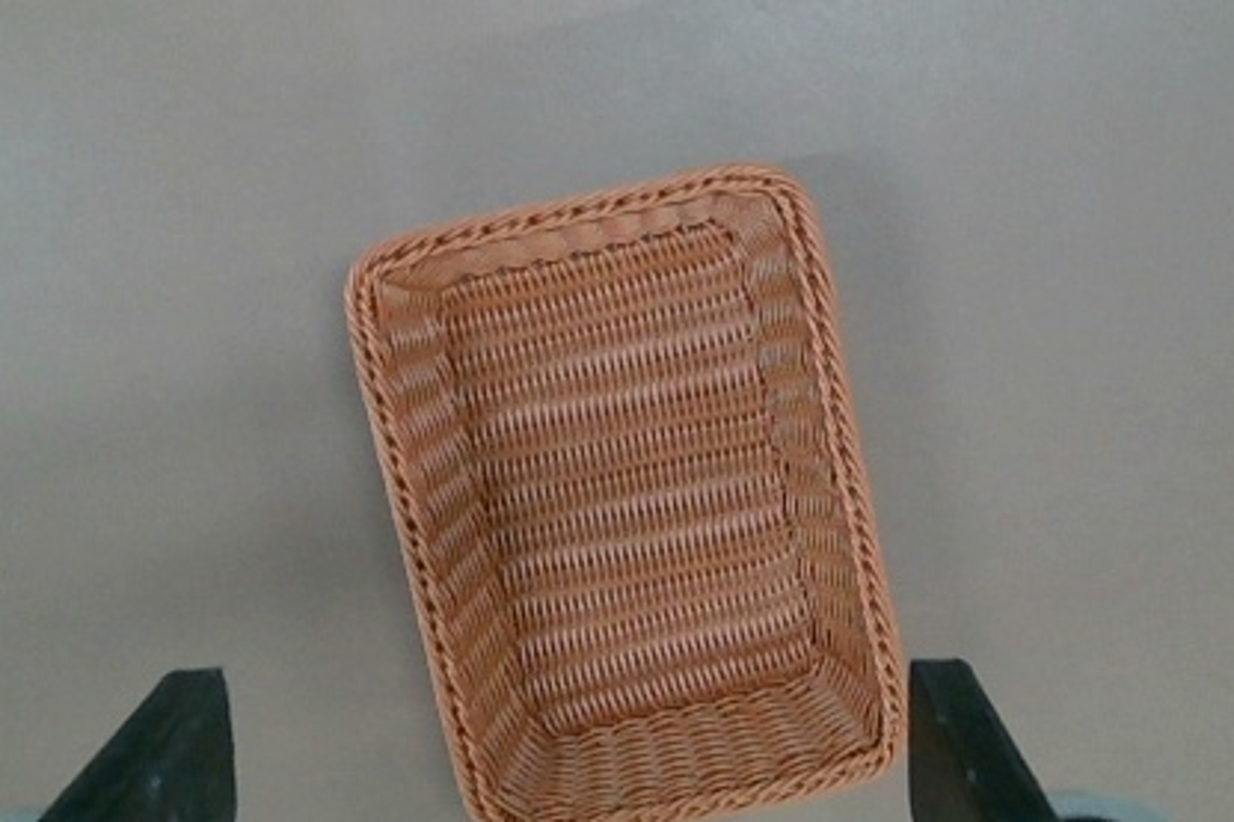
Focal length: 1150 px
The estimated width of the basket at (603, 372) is 24.3cm.
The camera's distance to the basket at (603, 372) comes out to 65.0cm.
